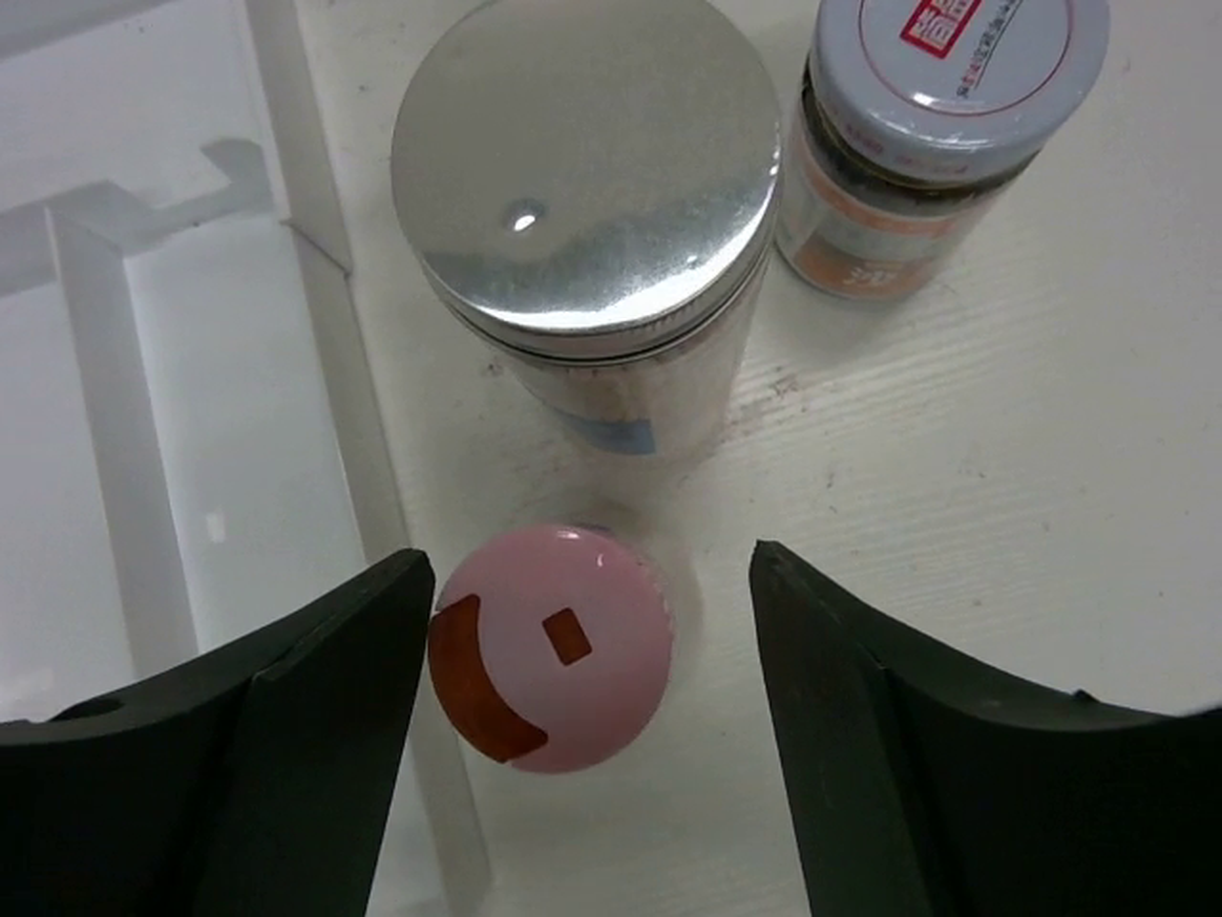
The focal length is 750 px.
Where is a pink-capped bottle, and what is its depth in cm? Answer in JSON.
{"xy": [554, 660], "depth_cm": 13.9}
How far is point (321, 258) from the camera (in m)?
0.247
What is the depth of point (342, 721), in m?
0.101
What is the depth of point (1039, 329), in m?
0.243
